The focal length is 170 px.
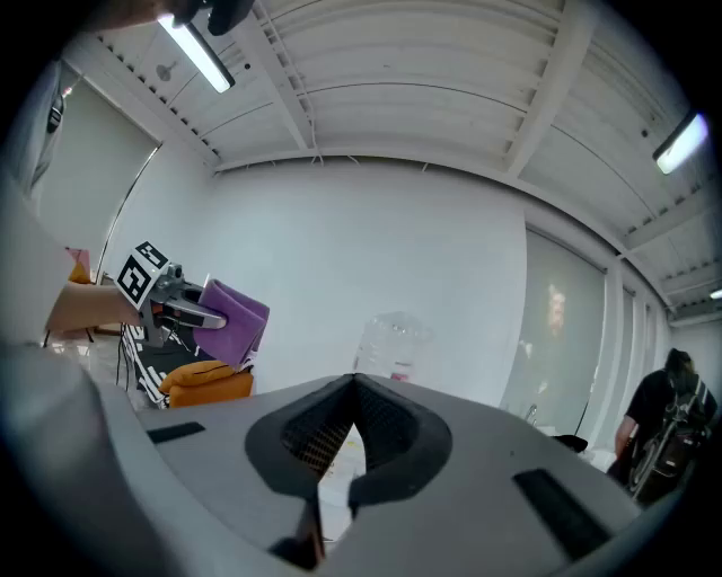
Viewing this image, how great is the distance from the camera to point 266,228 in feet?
4.85

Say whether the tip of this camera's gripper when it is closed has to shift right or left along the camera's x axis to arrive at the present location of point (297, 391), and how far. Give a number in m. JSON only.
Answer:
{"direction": "left", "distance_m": 0.027}

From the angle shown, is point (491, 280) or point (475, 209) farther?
point (475, 209)

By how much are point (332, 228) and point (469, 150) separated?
1.40m

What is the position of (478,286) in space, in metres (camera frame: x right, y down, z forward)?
(0.812, -0.024, 1.035)

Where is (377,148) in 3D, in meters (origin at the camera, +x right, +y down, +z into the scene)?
(0.153, -1.296, 1.286)

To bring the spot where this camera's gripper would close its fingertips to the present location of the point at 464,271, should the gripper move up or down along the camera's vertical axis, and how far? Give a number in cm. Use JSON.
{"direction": "up", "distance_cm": 18.7}

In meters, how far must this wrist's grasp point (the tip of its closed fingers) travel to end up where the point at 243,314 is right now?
0.24

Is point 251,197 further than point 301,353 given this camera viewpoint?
Yes

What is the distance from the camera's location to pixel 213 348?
24.3 cm

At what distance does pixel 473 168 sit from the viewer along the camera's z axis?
3.603 ft

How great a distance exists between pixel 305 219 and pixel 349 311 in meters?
0.92

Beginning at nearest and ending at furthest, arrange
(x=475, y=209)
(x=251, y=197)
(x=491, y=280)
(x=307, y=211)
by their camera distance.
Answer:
(x=491, y=280) → (x=475, y=209) → (x=307, y=211) → (x=251, y=197)

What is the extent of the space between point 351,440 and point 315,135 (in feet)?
7.67

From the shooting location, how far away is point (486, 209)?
1.14 m

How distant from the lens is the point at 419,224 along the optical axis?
121.1 cm

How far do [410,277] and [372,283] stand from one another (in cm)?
25.9

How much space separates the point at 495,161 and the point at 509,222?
55.8 centimetres

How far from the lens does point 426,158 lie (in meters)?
1.19

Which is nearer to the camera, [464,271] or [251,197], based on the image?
[464,271]

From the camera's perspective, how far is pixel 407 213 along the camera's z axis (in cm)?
124.8

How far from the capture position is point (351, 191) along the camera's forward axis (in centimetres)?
139.3

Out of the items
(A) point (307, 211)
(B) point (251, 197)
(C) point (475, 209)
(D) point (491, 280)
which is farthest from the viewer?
(B) point (251, 197)

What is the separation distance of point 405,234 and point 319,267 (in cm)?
69.1

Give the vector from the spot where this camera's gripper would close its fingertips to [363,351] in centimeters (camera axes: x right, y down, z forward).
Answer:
(2.0, 19.4, 56.3)

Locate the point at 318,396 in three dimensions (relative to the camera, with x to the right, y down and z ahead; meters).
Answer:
(-0.021, 0.054, 0.078)

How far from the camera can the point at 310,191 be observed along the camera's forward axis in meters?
1.48
